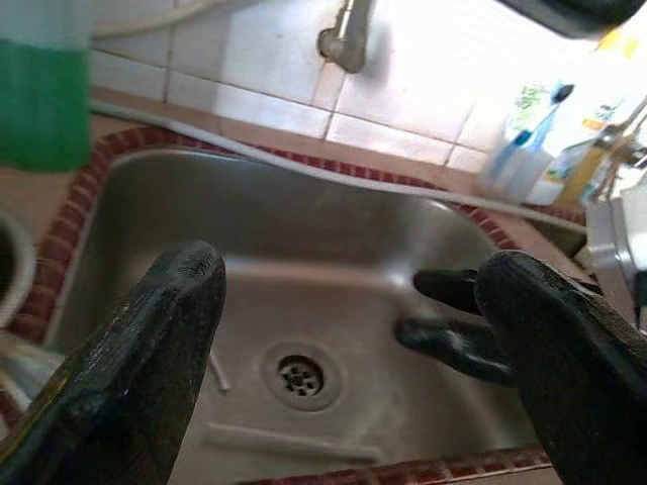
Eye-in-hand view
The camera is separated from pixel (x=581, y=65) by 0.506 meters.
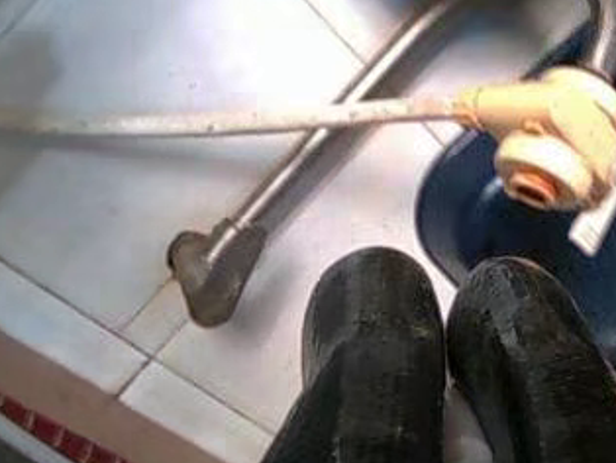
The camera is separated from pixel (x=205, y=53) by 0.463 meters.
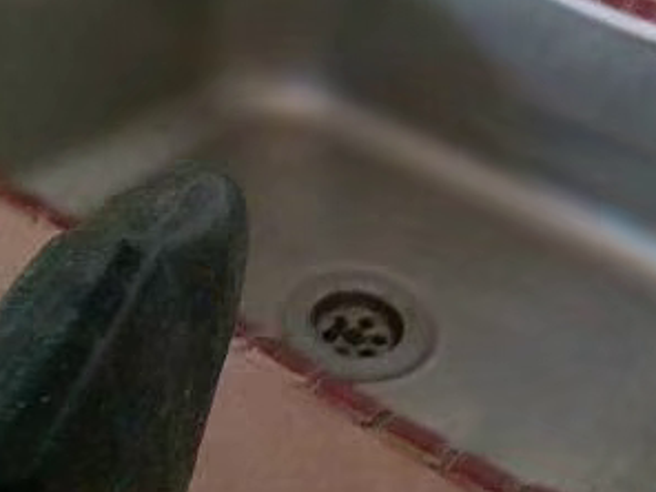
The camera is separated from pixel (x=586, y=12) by 0.461 meters.
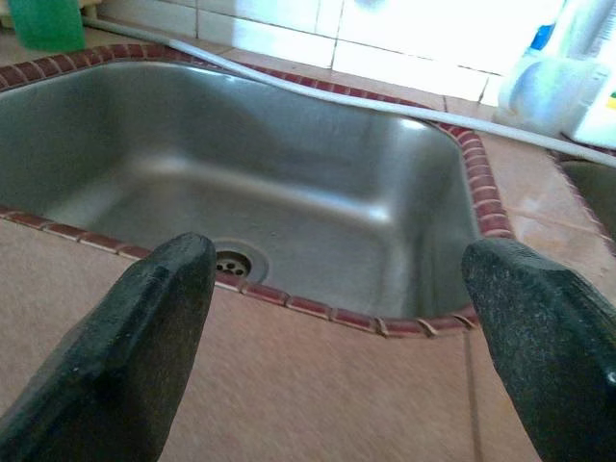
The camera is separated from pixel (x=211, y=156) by 0.504 meters.
